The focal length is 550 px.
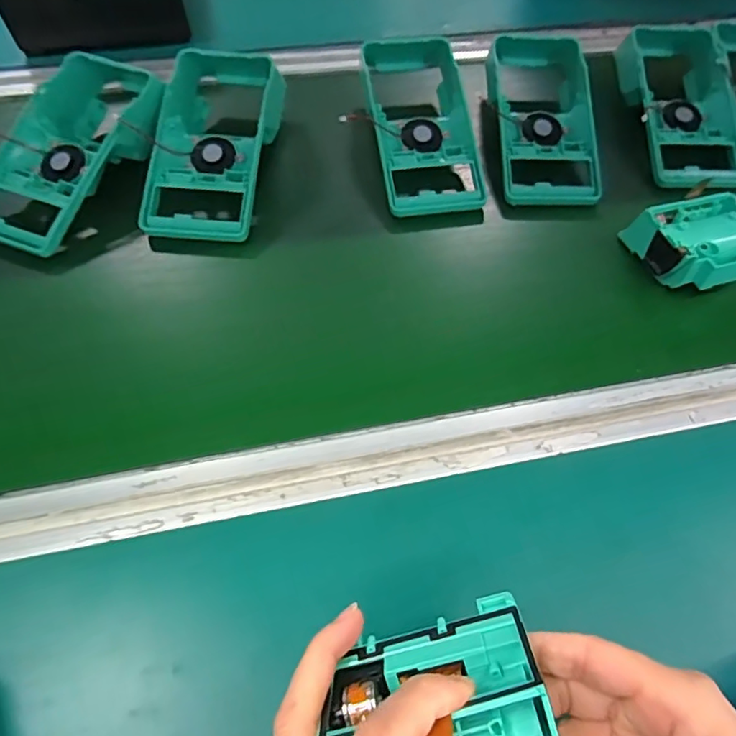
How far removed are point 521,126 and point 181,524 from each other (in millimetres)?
416

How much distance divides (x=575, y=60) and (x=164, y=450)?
4.743ft

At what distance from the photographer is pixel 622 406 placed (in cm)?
33.3

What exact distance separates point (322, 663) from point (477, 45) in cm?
60.2

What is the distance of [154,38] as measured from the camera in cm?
64.7

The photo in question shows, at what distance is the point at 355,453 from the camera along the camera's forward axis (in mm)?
322

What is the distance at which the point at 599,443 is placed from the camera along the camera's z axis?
32.0 cm

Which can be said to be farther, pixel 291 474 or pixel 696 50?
pixel 696 50

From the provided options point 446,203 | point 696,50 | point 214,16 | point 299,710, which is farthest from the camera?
point 214,16

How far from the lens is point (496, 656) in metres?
0.18

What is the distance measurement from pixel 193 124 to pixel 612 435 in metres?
0.43

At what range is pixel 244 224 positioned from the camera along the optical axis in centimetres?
43.0

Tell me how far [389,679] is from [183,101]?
0.47 metres

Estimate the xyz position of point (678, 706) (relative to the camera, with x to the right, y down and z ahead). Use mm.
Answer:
(102, 112, 165)

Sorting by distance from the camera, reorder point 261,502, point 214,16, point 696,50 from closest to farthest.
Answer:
point 261,502
point 696,50
point 214,16

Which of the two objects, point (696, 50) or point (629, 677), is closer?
point (629, 677)

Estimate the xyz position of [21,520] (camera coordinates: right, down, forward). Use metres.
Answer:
(-0.183, 0.083, 0.310)

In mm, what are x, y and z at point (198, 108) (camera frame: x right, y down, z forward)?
(-145, -226, 517)

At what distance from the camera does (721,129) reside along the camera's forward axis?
0.48 metres

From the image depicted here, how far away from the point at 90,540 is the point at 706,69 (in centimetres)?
64.1

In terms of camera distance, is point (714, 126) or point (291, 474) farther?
point (714, 126)

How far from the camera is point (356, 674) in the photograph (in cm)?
19.0

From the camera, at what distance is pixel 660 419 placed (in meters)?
0.33
